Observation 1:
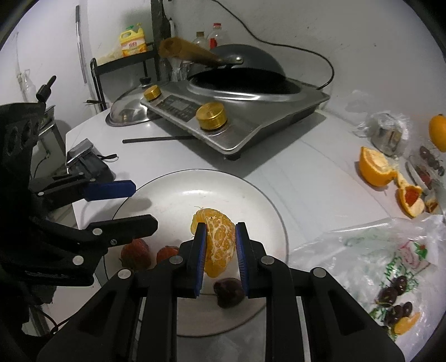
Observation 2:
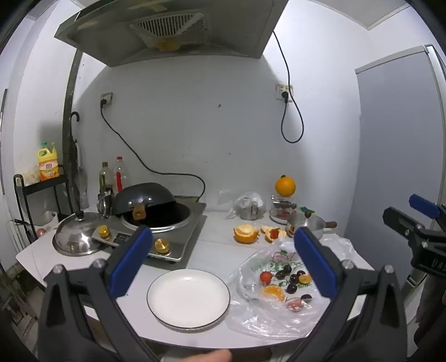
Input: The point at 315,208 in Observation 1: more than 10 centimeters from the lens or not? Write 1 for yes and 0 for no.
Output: 1
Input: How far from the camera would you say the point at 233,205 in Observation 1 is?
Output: 20.3 centimeters.
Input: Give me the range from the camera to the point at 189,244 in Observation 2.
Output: The point at 189,244 in Observation 2 sits about 57.2 centimeters away.
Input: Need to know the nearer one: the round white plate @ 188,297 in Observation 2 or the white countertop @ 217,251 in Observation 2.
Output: Looks like the round white plate.
